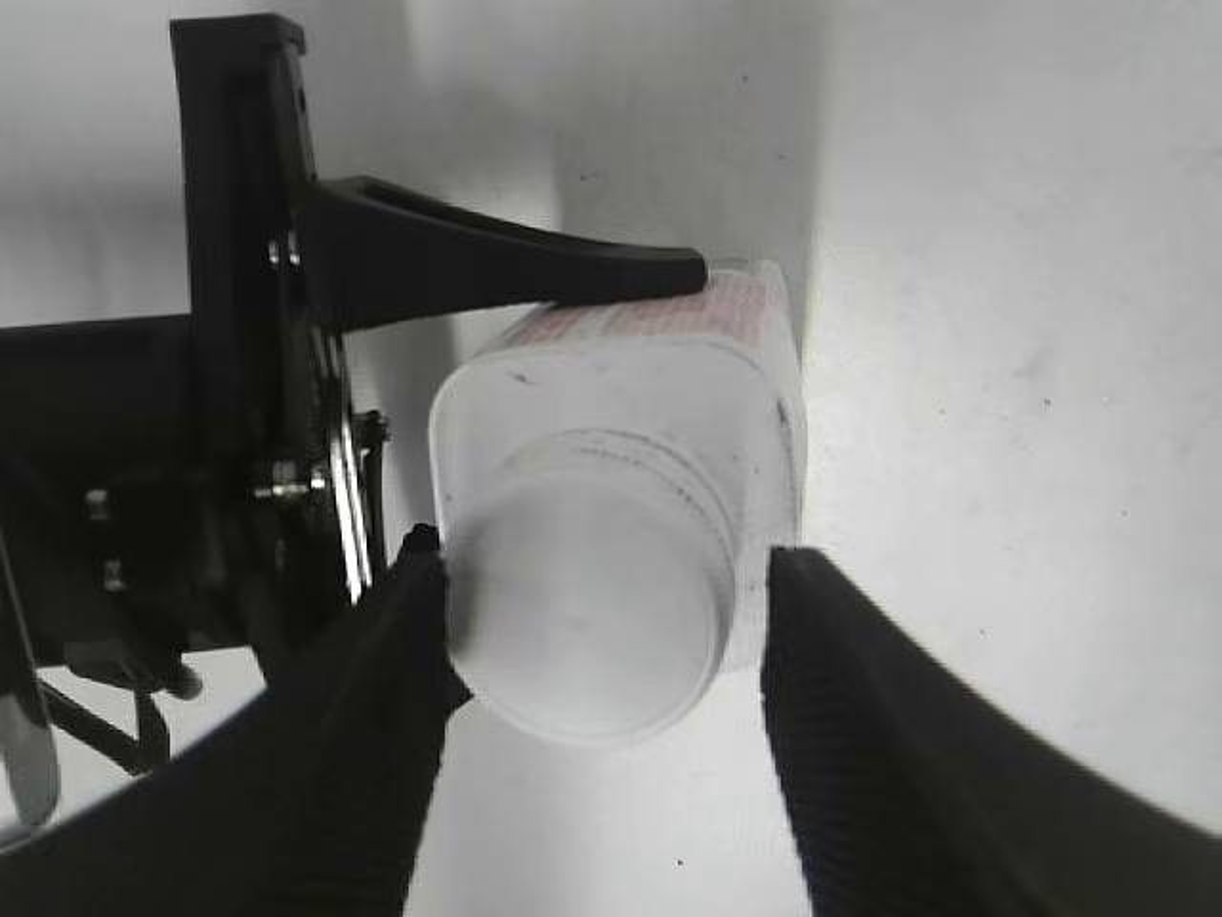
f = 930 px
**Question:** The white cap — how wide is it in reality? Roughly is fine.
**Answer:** 0.03 m

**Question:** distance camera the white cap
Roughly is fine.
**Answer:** 0.11 m

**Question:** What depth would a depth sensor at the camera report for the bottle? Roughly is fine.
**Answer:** 0.12 m

